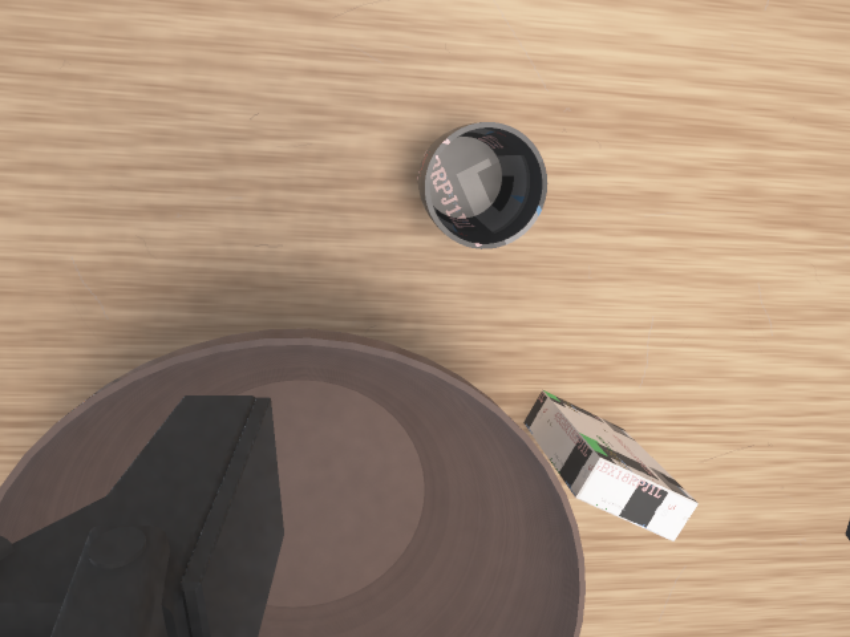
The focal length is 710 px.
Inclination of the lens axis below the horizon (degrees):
73 deg
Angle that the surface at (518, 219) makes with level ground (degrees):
88 deg
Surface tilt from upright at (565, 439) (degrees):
0 deg
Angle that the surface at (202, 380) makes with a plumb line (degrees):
35 deg
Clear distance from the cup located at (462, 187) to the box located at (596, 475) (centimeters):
9.6 centimeters
